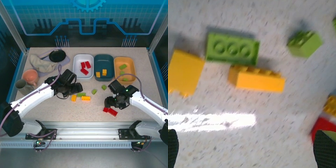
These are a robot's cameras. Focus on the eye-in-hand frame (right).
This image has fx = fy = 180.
How close are the fingertips to the long yellow brick at (256, 78), distance-wise? Measure in cm.
Answer: 12.1 centimetres from the fingertips.
Depth to the green brick at (232, 48), please. Measure in cm.
Answer: Around 21.5 centimetres.
Is the green brick at (232, 48) further left than the gripper is? Reply YES or NO.
Answer: YES
